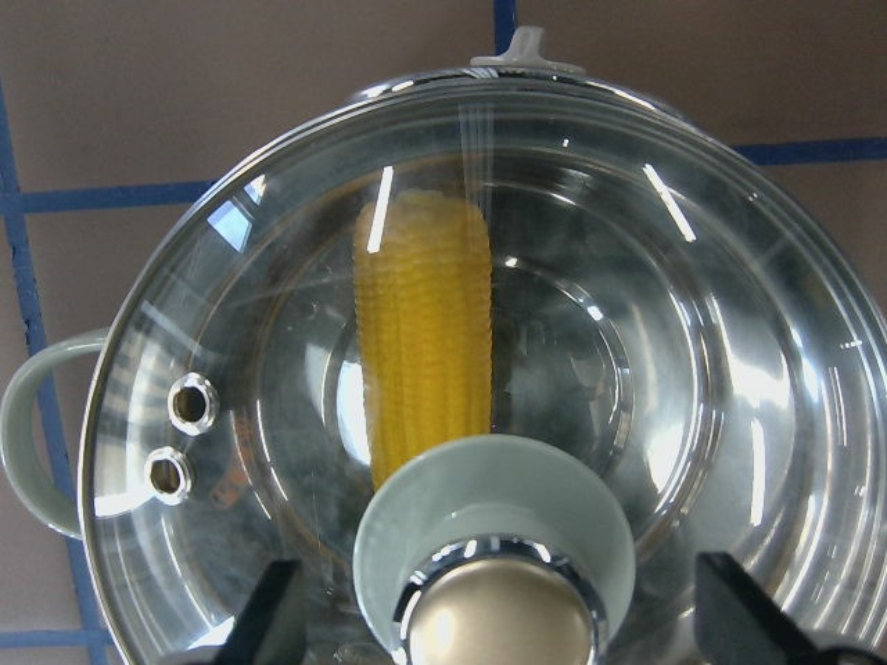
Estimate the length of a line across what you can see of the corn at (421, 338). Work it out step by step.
Actual size ≈ 4.8 cm
Endpoints: (359, 338), (491, 338)
Size in pixels = 491 − 359 = 132 px
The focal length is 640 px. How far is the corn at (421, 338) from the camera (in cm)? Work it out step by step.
Distance = focal length × actual size ÷ size in pixels = 640 × 4.8 ÷ 132 = 23.3 cm
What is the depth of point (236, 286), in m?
0.197
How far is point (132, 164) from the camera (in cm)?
30.3
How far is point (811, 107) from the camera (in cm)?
29.4
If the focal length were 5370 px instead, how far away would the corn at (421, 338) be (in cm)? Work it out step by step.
Distance = focal length × actual size ÷ size in pixels = 5370 × 4.8 ÷ 132 = 195.3 cm
